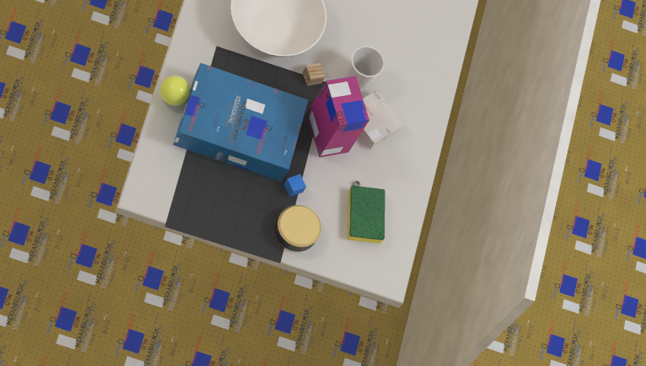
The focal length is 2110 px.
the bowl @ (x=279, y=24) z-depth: 4.18 metres
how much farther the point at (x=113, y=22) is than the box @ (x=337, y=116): 1.01 metres
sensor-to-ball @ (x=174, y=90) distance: 4.01 metres
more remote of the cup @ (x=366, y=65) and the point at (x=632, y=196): The point at (x=632, y=196)
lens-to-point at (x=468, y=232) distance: 4.52 metres
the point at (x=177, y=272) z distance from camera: 4.77 metres
